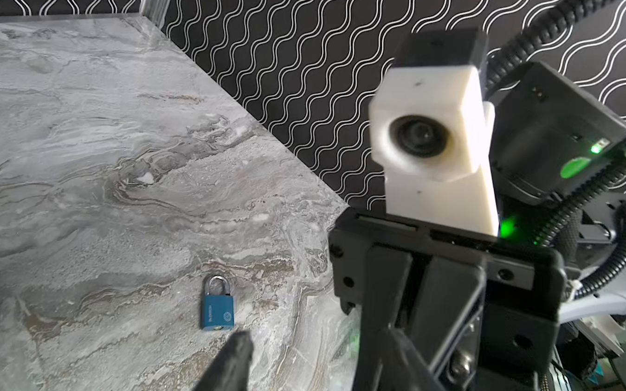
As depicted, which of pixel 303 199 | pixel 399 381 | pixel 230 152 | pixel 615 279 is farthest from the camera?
pixel 303 199

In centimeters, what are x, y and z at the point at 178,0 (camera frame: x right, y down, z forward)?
(-30.5, -41.4, 67.7)

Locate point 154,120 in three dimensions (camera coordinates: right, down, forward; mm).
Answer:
(-260, -117, 510)

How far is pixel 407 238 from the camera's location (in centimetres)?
14.2

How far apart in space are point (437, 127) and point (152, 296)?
0.37 m

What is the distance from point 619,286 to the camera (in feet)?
1.10

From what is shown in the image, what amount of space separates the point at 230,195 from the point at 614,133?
1.527ft

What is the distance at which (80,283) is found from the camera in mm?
334

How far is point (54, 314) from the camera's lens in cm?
31.0

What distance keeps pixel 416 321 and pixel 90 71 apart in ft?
1.93

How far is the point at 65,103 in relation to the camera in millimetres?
434

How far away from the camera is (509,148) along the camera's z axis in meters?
0.17

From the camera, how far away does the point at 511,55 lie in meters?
0.12

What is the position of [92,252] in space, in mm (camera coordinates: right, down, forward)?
(-244, 57, 357)

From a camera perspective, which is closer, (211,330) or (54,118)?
(211,330)

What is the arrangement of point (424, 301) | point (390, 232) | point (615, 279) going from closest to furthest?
1. point (424, 301)
2. point (390, 232)
3. point (615, 279)

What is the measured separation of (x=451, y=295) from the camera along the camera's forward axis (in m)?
0.12

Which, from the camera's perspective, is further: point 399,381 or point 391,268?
point 391,268

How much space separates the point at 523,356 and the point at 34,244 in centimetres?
42.1

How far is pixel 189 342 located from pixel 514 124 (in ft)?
1.21

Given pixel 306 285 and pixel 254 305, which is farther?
pixel 306 285

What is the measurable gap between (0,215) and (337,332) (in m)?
0.42

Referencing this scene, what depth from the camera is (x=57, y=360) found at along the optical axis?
295mm
